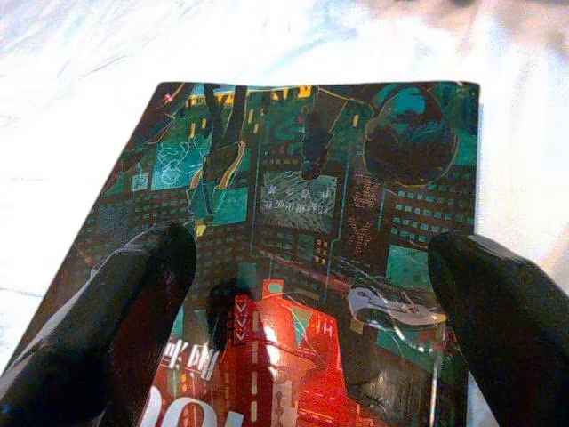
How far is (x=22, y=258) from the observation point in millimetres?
162

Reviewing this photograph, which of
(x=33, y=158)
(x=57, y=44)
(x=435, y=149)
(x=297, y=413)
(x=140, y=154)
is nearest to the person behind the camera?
(x=297, y=413)

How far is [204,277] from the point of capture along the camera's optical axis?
114mm

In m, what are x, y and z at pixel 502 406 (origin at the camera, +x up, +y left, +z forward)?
(-0.040, -0.045, 0.073)

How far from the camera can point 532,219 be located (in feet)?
0.330

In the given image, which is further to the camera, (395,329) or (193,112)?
(193,112)

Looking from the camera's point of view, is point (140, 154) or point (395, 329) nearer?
point (395, 329)

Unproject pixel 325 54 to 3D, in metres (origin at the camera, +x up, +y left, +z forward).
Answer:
(0.078, -0.020, 0.179)

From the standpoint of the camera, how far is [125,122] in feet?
0.654

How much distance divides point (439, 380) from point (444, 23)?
5.97 inches

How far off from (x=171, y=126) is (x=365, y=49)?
99mm

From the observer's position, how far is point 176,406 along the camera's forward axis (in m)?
0.097

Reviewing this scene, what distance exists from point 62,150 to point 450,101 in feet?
0.658

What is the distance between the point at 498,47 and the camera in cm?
14.1

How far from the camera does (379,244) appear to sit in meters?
0.105

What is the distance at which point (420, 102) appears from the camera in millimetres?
124

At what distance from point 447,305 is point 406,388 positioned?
23 millimetres

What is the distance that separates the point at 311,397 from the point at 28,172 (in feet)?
0.663

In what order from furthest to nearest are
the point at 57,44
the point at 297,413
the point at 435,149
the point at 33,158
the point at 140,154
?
the point at 57,44
the point at 33,158
the point at 140,154
the point at 435,149
the point at 297,413

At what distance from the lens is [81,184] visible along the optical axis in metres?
0.179

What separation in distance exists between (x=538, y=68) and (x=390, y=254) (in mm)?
91

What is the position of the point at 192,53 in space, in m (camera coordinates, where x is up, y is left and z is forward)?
(0.096, 0.057, 0.220)

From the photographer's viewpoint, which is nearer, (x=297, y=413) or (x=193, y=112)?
(x=297, y=413)
